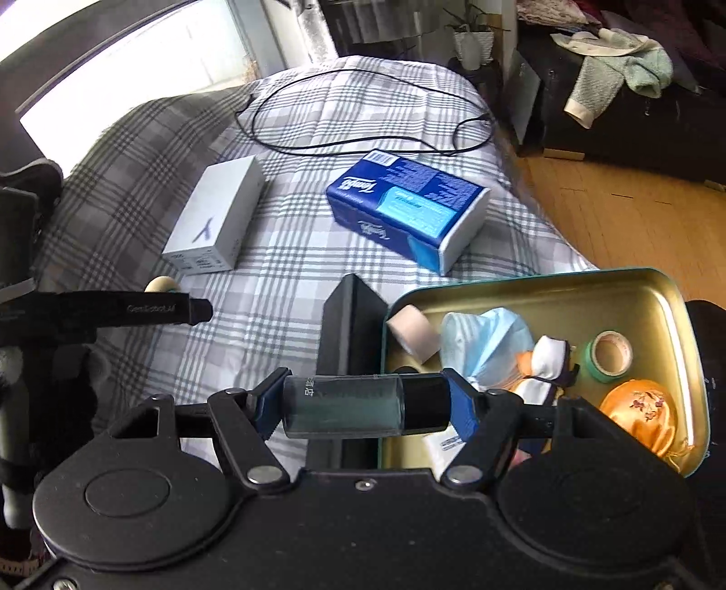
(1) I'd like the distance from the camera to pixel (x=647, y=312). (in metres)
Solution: 0.255 metres
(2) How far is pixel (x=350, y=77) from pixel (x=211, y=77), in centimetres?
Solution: 102.7 centimetres
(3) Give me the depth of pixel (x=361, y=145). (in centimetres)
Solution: 49.4 centimetres
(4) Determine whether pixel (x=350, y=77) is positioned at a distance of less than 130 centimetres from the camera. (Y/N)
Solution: Y
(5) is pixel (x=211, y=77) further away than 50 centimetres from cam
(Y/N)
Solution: Y
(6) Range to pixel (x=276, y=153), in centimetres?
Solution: 53.8 centimetres
